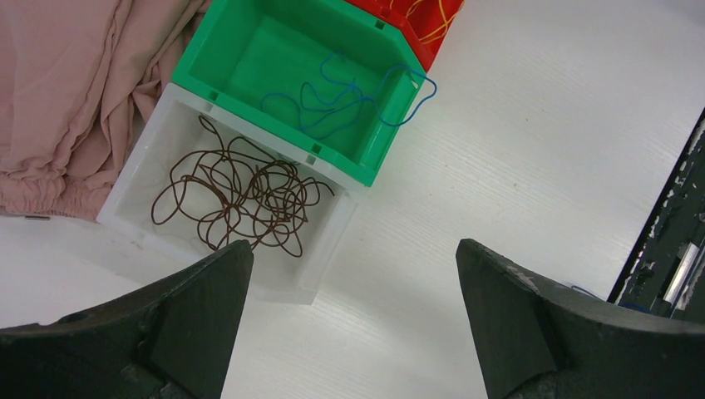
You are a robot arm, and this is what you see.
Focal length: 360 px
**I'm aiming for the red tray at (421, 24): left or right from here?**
Right

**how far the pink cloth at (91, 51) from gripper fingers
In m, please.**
Around 0.274 m

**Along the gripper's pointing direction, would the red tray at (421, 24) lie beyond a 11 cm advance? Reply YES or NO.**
YES

